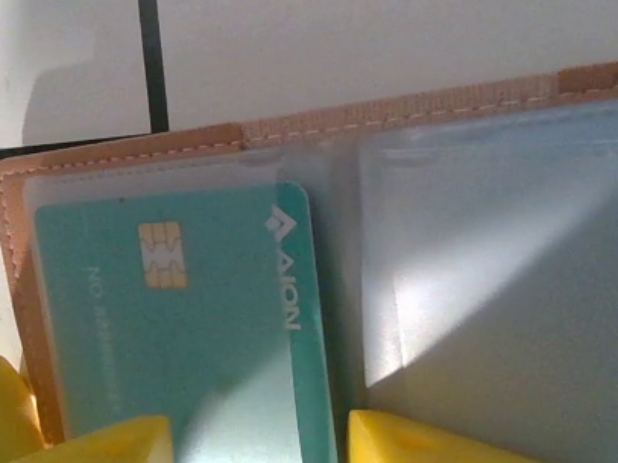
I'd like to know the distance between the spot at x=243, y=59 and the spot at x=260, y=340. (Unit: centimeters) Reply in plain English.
The estimated distance from the spot at x=260, y=340 to the spot at x=243, y=59 is 4 centimeters.
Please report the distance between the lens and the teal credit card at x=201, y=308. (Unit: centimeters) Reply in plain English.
Looking through the camera, the teal credit card at x=201, y=308 is about 9 centimeters away.
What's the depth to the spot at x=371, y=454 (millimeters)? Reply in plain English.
From where the picture was taken, the spot at x=371, y=454 is about 79 millimeters away.
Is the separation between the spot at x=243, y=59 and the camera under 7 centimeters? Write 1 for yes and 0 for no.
0
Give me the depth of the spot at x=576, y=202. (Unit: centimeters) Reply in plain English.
The depth of the spot at x=576, y=202 is 8 centimeters.
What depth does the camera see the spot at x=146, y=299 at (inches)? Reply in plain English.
The spot at x=146, y=299 is at a depth of 4 inches.
